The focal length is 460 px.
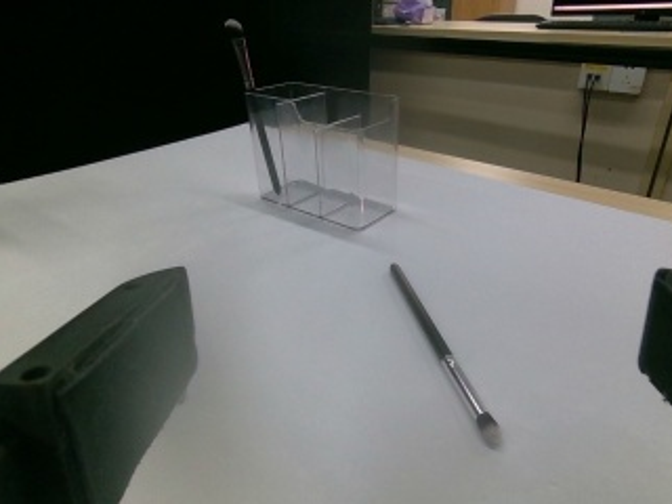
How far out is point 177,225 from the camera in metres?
0.41

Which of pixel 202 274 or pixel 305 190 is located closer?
pixel 202 274

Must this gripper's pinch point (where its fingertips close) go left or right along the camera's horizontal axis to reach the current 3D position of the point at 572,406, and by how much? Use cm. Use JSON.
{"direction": "right", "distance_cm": 9.4}

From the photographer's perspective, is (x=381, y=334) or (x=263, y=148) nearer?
(x=381, y=334)

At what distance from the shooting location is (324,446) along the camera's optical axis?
20.2cm

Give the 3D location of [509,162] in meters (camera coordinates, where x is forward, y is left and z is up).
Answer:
(1.534, -0.601, 0.310)

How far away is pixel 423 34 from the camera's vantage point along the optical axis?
124.5 centimetres

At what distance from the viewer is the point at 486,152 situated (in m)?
1.58

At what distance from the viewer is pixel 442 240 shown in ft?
1.18

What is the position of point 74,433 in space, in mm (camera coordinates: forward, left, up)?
(54, 29, -20)

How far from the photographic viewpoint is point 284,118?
381 mm

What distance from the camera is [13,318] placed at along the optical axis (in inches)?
11.88

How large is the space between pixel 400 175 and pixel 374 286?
8.43 inches

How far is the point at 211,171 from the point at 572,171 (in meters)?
1.27

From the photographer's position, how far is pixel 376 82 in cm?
174.2

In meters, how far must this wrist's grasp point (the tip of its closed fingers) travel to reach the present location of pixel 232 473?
0.13

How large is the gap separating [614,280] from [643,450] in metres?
0.14

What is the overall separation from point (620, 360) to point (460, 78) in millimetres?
1474

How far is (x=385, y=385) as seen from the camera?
9.04 inches

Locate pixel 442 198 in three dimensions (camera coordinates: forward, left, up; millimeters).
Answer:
(429, -102, 51)

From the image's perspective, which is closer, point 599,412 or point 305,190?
point 599,412

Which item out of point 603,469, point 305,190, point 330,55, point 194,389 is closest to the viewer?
point 603,469

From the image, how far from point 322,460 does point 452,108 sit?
5.163 ft

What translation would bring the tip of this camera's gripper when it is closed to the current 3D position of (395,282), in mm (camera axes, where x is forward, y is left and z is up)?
(200, -23, -15)

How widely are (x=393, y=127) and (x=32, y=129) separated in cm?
69.3

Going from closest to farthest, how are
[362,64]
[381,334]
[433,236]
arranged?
1. [381,334]
2. [433,236]
3. [362,64]

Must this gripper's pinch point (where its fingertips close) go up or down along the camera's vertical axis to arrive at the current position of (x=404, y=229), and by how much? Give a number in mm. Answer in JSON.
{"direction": "up", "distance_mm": 25}
